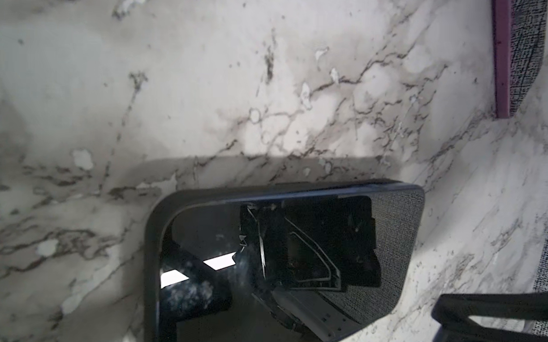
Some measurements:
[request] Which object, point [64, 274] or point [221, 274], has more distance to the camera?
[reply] Point [221, 274]
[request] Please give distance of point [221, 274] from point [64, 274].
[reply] Roughly 4.6 centimetres
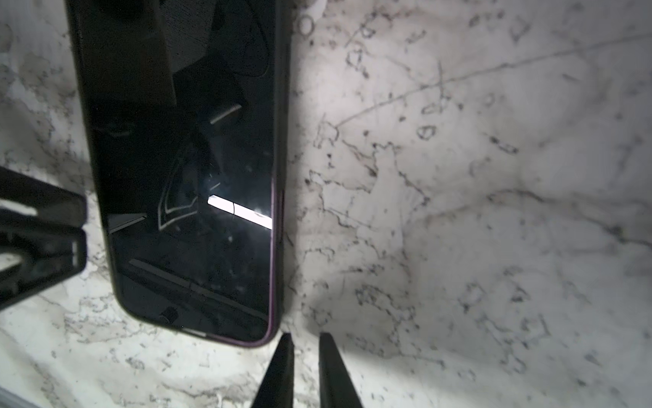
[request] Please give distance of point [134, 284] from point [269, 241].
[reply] Roughly 6.6 centimetres
